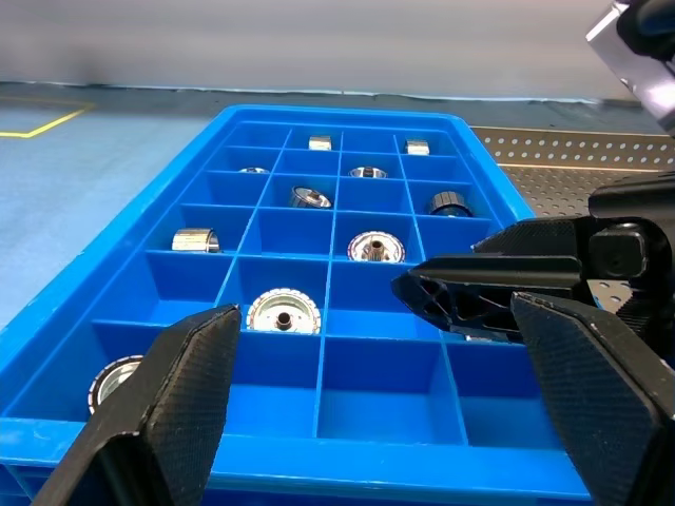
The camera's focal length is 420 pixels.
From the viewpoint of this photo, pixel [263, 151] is 13.8 in away.
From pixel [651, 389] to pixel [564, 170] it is 19.8 in.
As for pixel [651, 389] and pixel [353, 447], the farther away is pixel [353, 447].
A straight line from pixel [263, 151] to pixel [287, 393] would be 8.8 in long.
